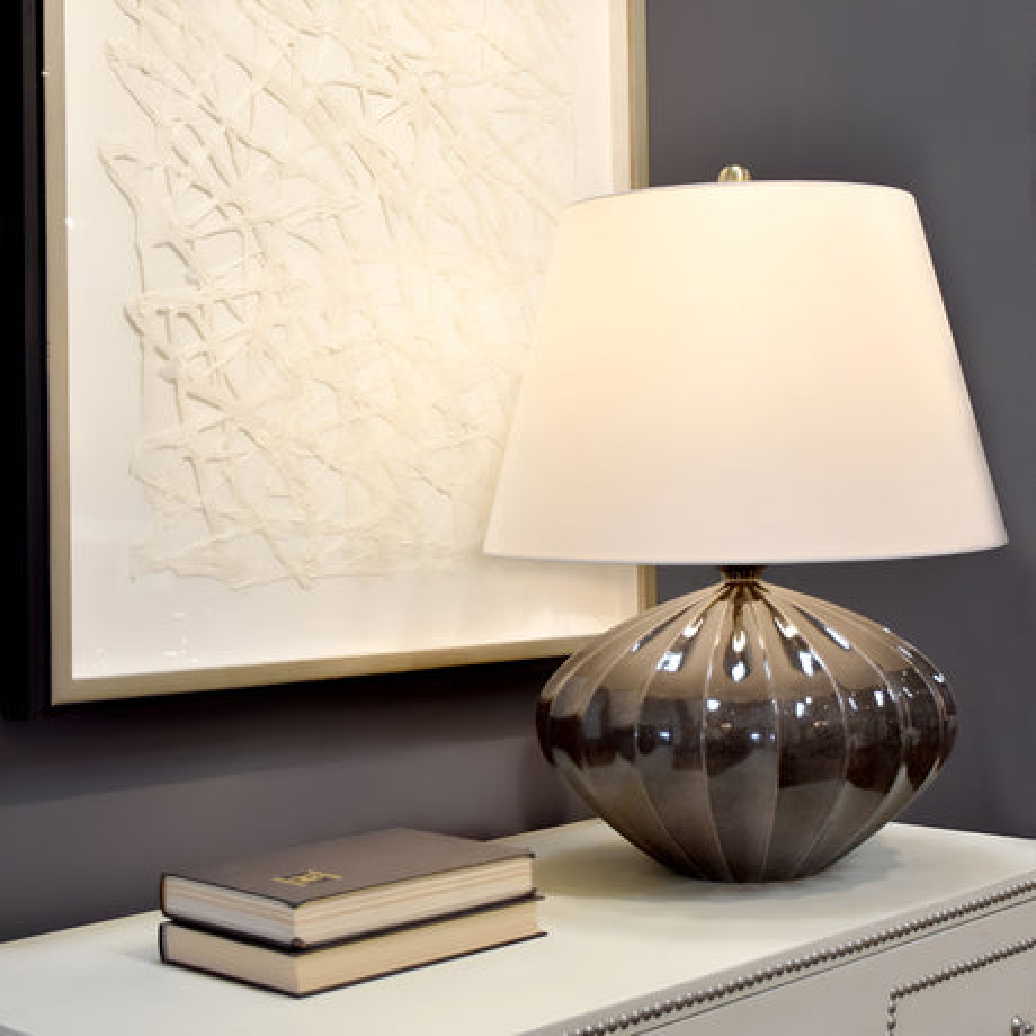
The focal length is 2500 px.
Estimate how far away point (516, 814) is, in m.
2.473
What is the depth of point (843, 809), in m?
2.104
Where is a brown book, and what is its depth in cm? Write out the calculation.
Pixel: (347, 951)
Edges: (167, 960), (541, 933)
Size in pixels = sqrt((541 - 167)^2 + (960 - 933)^2) = 375 px
Physical size ≈ 28.4 cm
Depth = focal length * physical size / size in pixels = 2500 * 28.4 / 375 = 189.3 cm
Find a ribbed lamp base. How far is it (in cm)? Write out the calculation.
Pixel: (746, 730)
Edges: (539, 730), (953, 730)
Size in pixels = 953 - 539 = 414 px
Physical size ≈ 35.1 cm
Depth = focal length * physical size / size in pixels = 2500 * 35.1 / 414 = 212.0 cm
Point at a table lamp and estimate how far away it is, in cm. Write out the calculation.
Pixel: (744, 471)
Edges: (737, 167), (751, 877)
Size in pixels = sqrt((751 - 737)^2 + (877 - 167)^2) = 710 px
Physical size ≈ 59.8 cm
Depth = focal length * physical size / size in pixels = 2500 * 59.8 / 710 = 210.6 cm
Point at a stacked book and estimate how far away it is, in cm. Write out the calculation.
Pixel: (350, 911)
Edges: (161, 929), (530, 888)
Size in pixels = sqrt((530 - 161)^2 + (929 - 888)^2) = 371 px
Physical size ≈ 28.4 cm
Depth = focal length * physical size / size in pixels = 2500 * 28.4 / 371 = 191.4 cm
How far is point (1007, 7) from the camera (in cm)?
254.7
